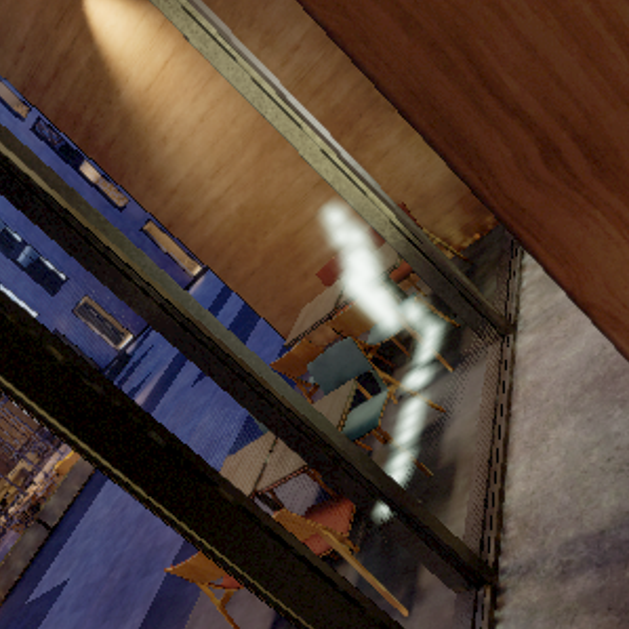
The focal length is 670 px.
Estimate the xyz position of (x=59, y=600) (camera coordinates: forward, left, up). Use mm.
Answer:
(10060, 4053, -4547)

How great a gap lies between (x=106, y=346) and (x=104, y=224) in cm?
3782

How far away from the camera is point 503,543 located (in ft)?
10.6

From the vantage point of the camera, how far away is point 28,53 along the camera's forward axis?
670 centimetres

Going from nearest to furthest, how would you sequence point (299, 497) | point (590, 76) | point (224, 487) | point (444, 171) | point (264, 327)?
point (590, 76) < point (224, 487) < point (299, 497) < point (444, 171) < point (264, 327)

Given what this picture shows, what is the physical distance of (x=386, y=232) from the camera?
14.6 ft

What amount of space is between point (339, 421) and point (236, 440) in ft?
18.6

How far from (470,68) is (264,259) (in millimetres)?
5486

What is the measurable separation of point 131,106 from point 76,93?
61cm

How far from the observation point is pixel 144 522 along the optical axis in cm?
966

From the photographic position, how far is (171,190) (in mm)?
7141

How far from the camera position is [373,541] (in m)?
4.07

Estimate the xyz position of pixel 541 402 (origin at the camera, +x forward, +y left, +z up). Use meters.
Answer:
(3.88, -1.26, -0.51)

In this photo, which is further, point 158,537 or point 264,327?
point 264,327

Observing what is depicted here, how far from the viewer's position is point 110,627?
7.52 m

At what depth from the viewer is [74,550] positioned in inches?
464

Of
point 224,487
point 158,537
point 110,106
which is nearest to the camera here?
point 224,487

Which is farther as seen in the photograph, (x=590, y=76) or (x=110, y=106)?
(x=110, y=106)

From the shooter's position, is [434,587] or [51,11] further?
[51,11]

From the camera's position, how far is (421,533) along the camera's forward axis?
2950 mm

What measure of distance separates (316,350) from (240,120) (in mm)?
2554

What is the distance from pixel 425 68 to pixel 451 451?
276 centimetres

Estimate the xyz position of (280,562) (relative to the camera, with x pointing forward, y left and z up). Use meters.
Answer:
(2.32, 0.13, -0.88)
